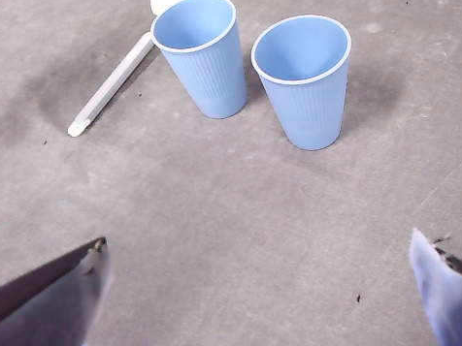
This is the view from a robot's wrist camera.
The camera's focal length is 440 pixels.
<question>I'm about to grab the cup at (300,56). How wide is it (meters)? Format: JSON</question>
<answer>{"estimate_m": 0.073}</answer>
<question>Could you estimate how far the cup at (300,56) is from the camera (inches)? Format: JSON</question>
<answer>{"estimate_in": 16.0}</answer>
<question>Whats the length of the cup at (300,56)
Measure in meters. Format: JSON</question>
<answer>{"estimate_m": 0.116}</answer>
